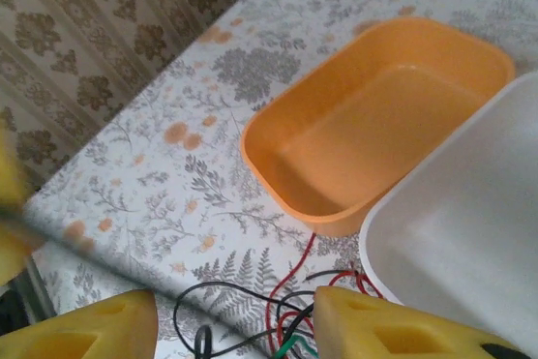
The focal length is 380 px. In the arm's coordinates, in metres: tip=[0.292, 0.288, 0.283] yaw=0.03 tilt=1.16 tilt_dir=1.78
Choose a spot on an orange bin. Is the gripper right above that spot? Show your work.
Orange bin: at (373, 115)
Going straight down, the gripper lands: below the picture
Gap right in the picture ≈ 0.070 m
Gap up in the picture ≈ 0.278 m
Picture right, in the arm's axes = (cos(yaw), sin(yaw)) = (cos(0.03), sin(0.03)) = (1.000, 0.030)
Picture up, in the arm's axes = (-sin(yaw), cos(yaw)) = (-0.030, 1.000)
Move = gap right × picture right + gap up × picture up = 0.070 × (1.000, 0.030) + 0.278 × (-0.030, 1.000) = (0.062, 0.280) m
Target = tip + move = (0.292, 0.288) + (0.062, 0.280) = (0.354, 0.568) m
Distance to move = √(0.062² + 0.280²) = 0.287 m
Lined up (within 0.02 m)? 0.287 ≥ 0.02, so no
